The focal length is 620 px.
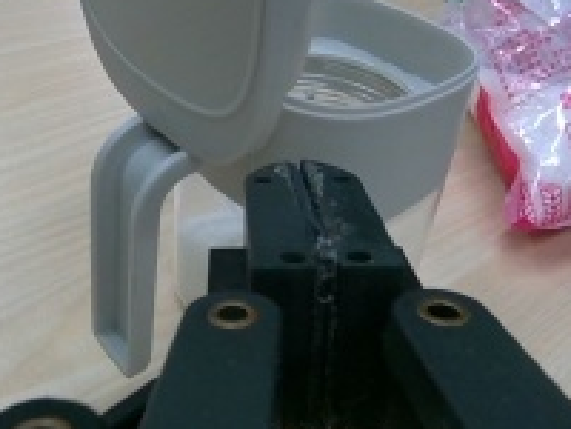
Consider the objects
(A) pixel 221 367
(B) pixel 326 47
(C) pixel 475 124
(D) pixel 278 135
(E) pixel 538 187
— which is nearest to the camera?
(A) pixel 221 367

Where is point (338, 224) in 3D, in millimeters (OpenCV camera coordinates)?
(8, 1, 92)

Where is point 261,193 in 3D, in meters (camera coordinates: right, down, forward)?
(-0.004, -0.004, 0.110)

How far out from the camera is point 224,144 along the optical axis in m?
0.128

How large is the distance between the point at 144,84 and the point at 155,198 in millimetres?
27

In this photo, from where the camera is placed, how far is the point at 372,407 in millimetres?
88

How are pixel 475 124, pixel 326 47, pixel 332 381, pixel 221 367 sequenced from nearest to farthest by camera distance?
1. pixel 221 367
2. pixel 332 381
3. pixel 326 47
4. pixel 475 124

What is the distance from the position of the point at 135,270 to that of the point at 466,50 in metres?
0.108

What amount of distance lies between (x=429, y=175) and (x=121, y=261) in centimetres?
8.6

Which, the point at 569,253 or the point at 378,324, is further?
the point at 569,253

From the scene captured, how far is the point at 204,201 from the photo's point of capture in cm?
17.9

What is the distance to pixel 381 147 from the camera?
151 millimetres

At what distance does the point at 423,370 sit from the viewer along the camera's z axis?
0.066 meters

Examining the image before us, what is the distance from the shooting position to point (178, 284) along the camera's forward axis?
8.82 inches

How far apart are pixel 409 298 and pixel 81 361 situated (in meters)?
0.157

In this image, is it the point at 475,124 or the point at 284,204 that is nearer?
the point at 284,204

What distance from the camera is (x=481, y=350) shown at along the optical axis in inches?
2.68

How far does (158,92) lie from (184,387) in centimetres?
9.0

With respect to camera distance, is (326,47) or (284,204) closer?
(284,204)

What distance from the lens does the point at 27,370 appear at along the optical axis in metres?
0.201

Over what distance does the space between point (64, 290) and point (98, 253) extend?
0.077 meters

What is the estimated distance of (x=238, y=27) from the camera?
0.347ft

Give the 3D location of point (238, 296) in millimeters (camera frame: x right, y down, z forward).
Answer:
(-6, 10, 77)
